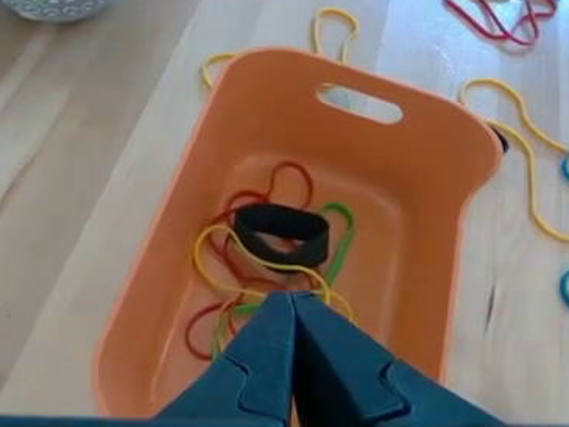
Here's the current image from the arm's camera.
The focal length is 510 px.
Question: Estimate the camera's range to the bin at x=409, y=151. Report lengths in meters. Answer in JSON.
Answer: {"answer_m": 0.296}

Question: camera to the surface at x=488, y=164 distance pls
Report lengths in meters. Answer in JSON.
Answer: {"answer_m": 0.263}

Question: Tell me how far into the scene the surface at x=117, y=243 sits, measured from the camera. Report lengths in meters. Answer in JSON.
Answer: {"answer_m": 0.275}

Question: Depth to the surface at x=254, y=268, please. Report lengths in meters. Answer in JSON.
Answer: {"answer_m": 0.283}

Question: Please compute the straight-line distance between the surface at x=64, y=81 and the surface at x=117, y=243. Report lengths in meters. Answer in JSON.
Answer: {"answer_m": 0.124}

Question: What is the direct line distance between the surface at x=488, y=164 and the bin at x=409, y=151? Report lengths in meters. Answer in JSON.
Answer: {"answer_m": 0.046}

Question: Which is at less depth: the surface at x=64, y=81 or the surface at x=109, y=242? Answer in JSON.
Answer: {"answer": "surface at x=109, y=242"}

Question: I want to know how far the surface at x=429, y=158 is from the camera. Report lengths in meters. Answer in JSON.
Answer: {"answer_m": 0.291}

